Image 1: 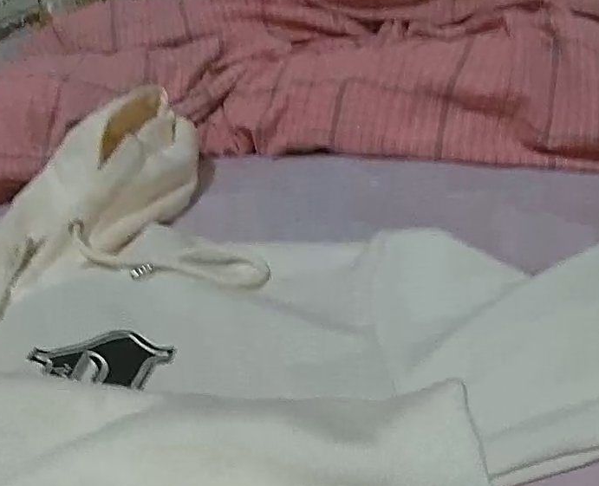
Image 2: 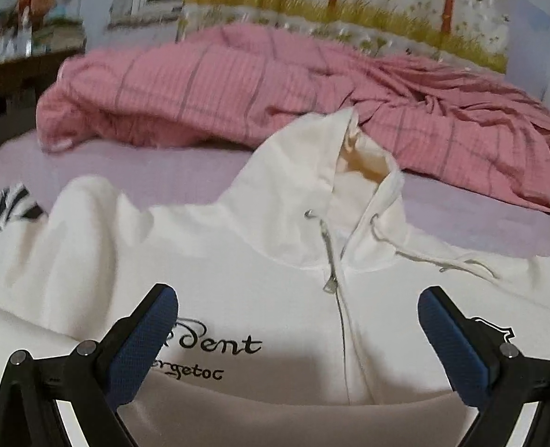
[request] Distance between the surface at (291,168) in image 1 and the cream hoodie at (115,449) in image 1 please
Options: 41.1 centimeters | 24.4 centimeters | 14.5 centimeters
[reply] 41.1 centimeters
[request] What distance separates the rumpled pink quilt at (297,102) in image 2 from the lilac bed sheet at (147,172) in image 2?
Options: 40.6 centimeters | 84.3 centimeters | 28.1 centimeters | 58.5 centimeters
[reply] 28.1 centimeters
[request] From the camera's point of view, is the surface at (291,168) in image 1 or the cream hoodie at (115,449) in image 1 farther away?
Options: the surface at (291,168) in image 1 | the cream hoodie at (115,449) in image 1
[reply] the surface at (291,168) in image 1
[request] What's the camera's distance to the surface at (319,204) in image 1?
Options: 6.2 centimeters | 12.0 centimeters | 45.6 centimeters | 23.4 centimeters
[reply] 45.6 centimeters
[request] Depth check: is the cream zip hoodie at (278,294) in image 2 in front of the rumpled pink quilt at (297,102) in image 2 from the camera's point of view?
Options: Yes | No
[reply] Yes
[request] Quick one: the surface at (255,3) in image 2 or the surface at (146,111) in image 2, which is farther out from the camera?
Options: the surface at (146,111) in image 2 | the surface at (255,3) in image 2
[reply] the surface at (255,3) in image 2
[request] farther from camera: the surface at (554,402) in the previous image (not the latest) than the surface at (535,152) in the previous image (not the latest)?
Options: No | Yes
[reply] No
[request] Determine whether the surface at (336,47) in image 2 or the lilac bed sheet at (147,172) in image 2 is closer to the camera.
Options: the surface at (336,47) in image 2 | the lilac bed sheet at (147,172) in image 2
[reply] the lilac bed sheet at (147,172) in image 2
